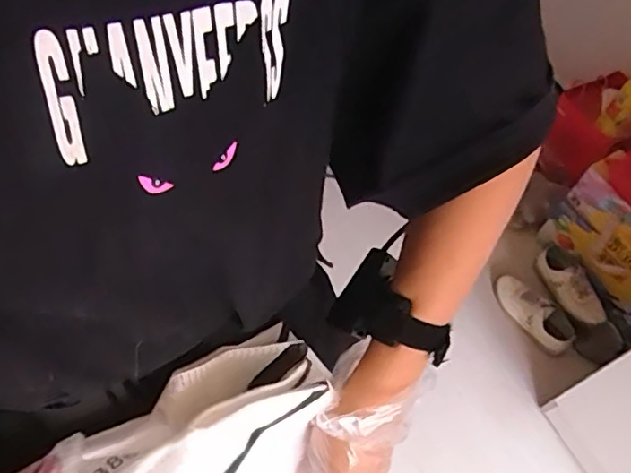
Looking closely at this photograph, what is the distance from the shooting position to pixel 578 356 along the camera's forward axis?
134.7 centimetres

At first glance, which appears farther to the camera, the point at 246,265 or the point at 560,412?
the point at 560,412

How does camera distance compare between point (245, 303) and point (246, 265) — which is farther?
point (245, 303)

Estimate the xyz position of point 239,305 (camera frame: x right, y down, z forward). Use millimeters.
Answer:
(-39, 35, 300)

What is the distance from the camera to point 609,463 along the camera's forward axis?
1121mm

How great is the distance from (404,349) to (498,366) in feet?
3.38

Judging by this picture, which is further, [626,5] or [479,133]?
[626,5]

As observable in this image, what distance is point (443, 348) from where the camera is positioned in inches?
16.06

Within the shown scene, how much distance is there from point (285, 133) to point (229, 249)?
0.189 feet

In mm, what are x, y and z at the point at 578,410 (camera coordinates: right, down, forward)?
(517, 343, 1160)

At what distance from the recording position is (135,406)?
32.1 cm

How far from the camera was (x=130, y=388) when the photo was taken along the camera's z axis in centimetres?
31.9

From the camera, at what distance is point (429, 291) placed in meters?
0.39

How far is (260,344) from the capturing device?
0.36 meters

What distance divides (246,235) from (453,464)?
1182 millimetres

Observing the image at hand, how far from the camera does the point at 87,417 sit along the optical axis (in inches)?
12.33

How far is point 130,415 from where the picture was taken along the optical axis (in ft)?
1.05

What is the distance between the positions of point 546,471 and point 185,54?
4.232 ft

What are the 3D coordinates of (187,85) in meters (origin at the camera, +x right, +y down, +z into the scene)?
(-0.043, -0.051, 0.195)

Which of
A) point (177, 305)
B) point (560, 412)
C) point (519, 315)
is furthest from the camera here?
point (519, 315)

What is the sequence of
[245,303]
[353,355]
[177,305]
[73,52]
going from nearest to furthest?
[73,52] → [177,305] → [245,303] → [353,355]

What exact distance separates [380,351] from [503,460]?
100.6 cm

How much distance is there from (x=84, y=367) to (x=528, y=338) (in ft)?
4.07
